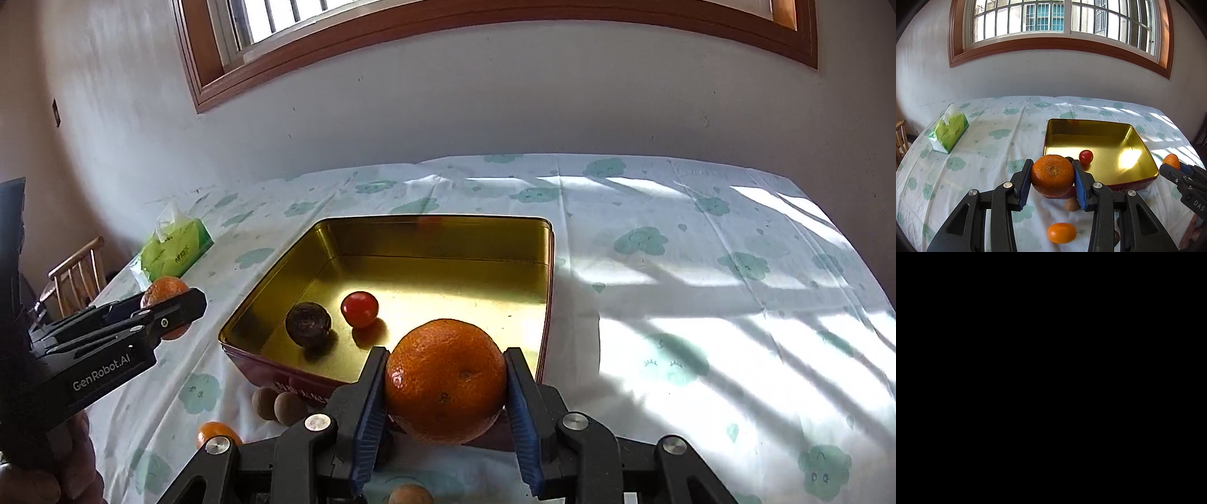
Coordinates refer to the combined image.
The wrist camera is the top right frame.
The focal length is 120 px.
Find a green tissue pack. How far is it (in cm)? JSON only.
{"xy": [949, 134], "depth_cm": 24.1}
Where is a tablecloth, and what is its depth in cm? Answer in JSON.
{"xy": [993, 143], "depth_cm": 28.4}
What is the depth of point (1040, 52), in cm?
50.9
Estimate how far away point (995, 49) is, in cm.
47.6
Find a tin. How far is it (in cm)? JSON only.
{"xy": [1098, 124], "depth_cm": 29.7}
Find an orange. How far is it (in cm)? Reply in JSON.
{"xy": [1052, 175], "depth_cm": 9.3}
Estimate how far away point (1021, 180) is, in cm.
8.4
